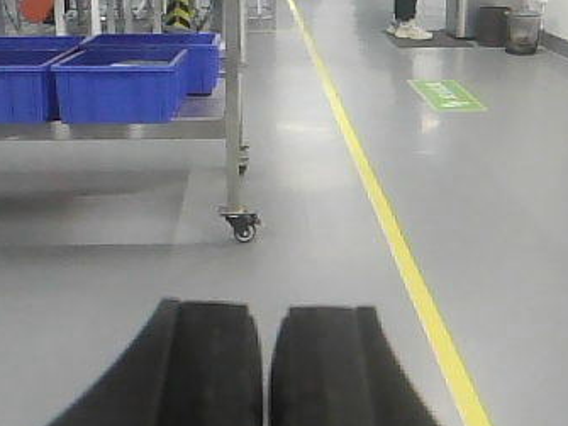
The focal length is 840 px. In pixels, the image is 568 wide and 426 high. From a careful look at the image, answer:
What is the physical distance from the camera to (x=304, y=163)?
10.627 feet

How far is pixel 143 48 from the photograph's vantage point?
2788mm

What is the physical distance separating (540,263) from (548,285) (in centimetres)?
14.2

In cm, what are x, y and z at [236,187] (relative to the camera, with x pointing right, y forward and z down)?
(-14.0, 246.0, -7.5)

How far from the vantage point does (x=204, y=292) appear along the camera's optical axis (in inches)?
85.80

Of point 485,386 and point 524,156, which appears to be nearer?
point 485,386

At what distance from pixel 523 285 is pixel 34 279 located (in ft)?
4.25

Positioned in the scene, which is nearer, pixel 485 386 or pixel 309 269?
pixel 485 386

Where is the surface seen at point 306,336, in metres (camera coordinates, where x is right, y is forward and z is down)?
(0.003, 0.099, 0.014)

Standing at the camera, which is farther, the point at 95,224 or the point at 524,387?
the point at 95,224

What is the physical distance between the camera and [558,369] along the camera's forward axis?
188.0 centimetres

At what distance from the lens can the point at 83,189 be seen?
2.94 m

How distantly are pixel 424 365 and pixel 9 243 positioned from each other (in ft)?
4.26

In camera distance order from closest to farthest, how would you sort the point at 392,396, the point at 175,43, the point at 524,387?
the point at 392,396
the point at 524,387
the point at 175,43

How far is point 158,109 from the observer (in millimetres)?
2320

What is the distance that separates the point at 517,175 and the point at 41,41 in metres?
1.77

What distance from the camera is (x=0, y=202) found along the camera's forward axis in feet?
9.19

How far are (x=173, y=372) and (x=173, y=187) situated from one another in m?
2.90

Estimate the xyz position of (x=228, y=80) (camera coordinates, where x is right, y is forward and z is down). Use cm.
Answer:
(-15.7, 234.4, -37.3)

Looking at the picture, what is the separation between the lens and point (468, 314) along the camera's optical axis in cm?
209.8

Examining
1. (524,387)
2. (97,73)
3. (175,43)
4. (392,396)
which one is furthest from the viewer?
(175,43)

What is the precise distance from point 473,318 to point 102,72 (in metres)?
1.16

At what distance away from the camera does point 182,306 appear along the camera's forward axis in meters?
0.11
